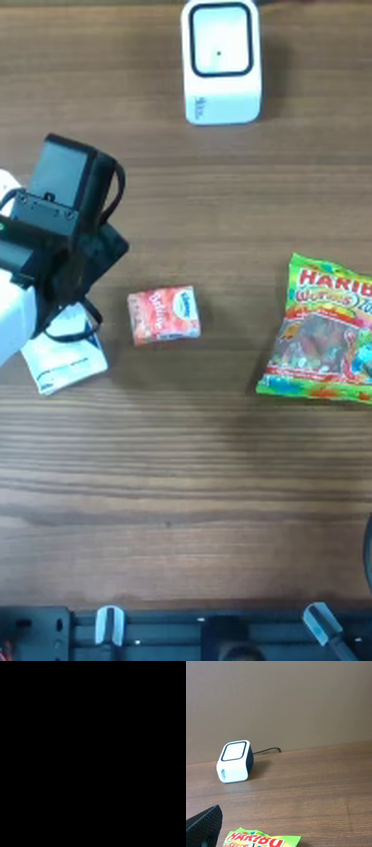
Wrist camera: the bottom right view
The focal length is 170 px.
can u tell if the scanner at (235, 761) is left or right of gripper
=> left
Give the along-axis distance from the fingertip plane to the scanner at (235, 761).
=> 35.8 centimeters
